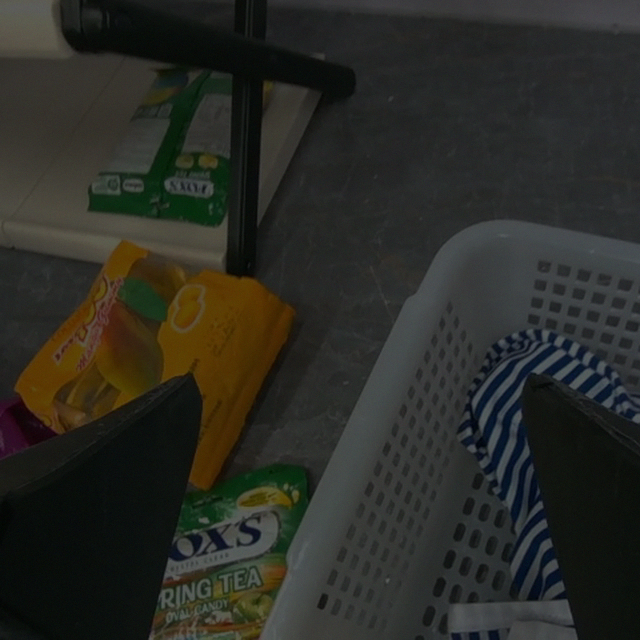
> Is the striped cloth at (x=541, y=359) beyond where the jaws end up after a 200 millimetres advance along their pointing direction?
no
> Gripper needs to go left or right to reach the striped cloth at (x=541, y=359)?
right
